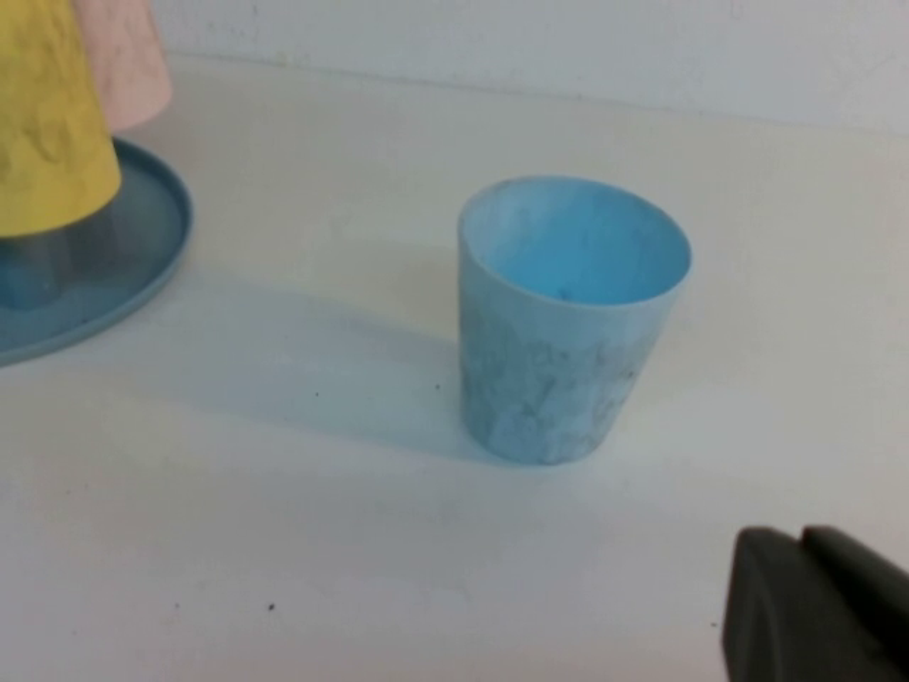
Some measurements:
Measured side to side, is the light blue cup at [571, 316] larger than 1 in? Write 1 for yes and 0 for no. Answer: 1
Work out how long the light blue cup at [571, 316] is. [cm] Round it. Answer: 11
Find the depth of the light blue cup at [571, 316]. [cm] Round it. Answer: 27
